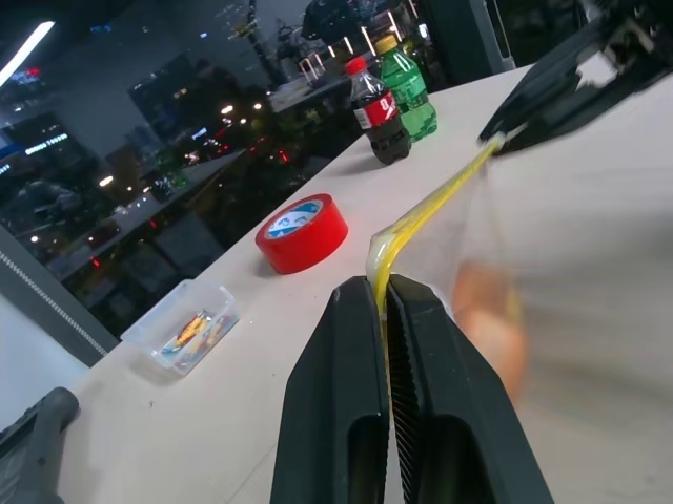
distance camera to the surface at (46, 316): 69.3 centimeters
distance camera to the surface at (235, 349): 41.9 centimeters
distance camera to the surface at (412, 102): 62.0 centimeters
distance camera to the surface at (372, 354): 6.7 centimeters
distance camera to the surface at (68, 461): 40.1 centimeters
